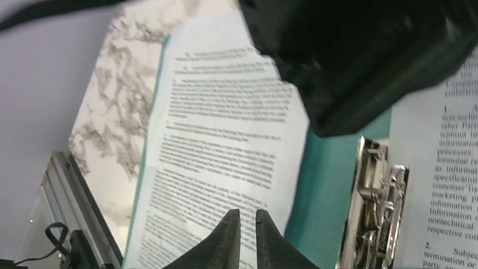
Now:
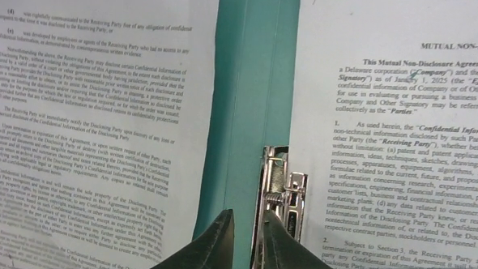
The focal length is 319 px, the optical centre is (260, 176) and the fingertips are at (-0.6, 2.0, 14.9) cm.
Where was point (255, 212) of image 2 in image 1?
[348, 207]
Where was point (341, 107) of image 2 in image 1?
[452, 91]
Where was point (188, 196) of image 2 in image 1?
[286, 188]
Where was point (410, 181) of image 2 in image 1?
out of view
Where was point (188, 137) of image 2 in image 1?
[291, 132]
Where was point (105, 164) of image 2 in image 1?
[229, 162]
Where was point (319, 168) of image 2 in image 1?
[423, 160]
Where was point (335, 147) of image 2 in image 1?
[442, 136]
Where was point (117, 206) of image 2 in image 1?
[233, 199]
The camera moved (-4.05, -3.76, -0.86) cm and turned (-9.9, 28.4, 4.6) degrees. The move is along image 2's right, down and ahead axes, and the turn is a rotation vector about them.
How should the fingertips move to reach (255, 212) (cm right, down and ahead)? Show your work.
Match in image 1: (348, 207)
Lens distortion: small
Without the rotation = (348, 207) rotated by (9.9, -28.4, -4.6) degrees = (186, 150)
Parallax in x = 186 - 255 = -69 px
Pixels from centre = 186 - 260 = -74 px
Depth = (focal length × move right - pixels from centre × move ahead) / parallax = (319 × (-4.05) - (-74) × (-0.86)) / (-69) = (-1291.95 - 63.64) / (-69) = -1355.59 / (-69) = 19.6 cm
Right of the camera = (x - centre x) × depth / focal length = (255 - 260) × 19.6 / 319 = -0.3 cm
Down from the camera = (y - centre y) × depth / focal length = (212 - 176) × 19.6 / 319 = 2.2 cm
From the fingertips = (right, down, depth) - fingertips = (-0.3, 2.2, 19.6) - (-0.6, 2.0, 14.9) = (0.3, 0.2, 4.7) cm
If I closed now, would that point be between the fingertips? no
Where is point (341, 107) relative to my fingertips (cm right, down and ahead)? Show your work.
Match in image 1: (452, 91)
Lens distortion: small
Without the rotation = (452, 91) rotated by (9.9, -28.4, -4.6) degrees = (271, 37)
Parallax in x = 271 - 341 = -70 px
Pixels from centre = 271 - 260 = 11 px
Depth = (focal length × move right - pixels from centre × move ahead) / parallax = (319 × (-4.05) - 11 × (-0.86)) / (-70) = (-1291.95 - (-9.46)) / (-70) = -1282.49 / (-70) = 18.3 cm
Right of the camera = (x - centre x) × depth / focal length = (341 - 260) × 18.3 / 319 = 4.6 cm
Down from the camera = (y - centre y) × depth / focal length = (107 - 176) × 18.3 / 319 = -4.0 cm
From the fingertips = (right, down, depth) - fingertips = (4.6, -4.0, 18.3) - (-0.6, 2.0, 14.9) = (5.2, -6.0, 3.4) cm
If I closed now, would that point be between the fingertips? no
